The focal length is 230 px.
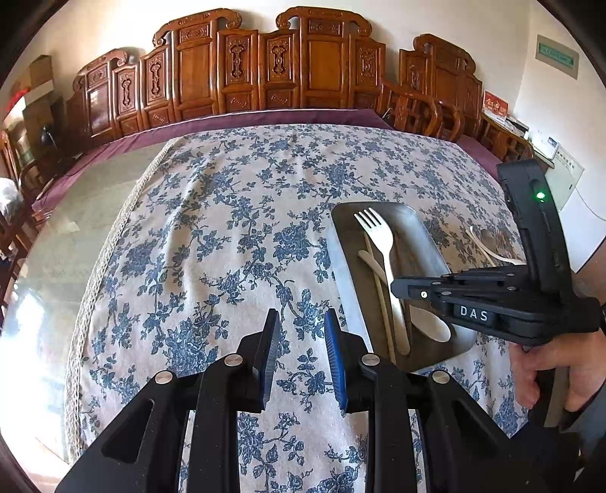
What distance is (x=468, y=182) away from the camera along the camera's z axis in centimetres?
48.1

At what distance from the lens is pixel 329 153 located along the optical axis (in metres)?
0.488

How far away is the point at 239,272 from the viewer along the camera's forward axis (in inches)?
11.01

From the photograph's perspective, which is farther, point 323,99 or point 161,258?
point 323,99

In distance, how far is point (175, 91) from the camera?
0.910 metres

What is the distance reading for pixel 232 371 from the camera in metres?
0.073

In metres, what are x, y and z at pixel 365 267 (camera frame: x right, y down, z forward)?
(0.080, 0.012, 0.291)

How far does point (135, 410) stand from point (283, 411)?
170 millimetres

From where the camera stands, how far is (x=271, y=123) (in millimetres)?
903

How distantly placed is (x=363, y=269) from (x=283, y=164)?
0.280 metres

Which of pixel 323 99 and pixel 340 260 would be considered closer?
pixel 340 260

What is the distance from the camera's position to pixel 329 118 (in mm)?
966

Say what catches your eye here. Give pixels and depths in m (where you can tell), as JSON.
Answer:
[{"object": "fork", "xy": [383, 243]}, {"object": "grey metal tray", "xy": [343, 273], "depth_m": 0.236}, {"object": "pale chopstick", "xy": [380, 288], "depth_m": 0.266}, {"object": "white spoon", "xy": [432, 328], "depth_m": 0.220}]

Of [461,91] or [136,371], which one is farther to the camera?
[461,91]

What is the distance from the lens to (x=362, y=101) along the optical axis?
3.539 ft

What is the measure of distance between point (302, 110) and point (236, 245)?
1051 millimetres

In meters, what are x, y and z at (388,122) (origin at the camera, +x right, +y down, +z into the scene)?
(0.446, -0.708, 1.015)

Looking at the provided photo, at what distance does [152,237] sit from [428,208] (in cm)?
47.9
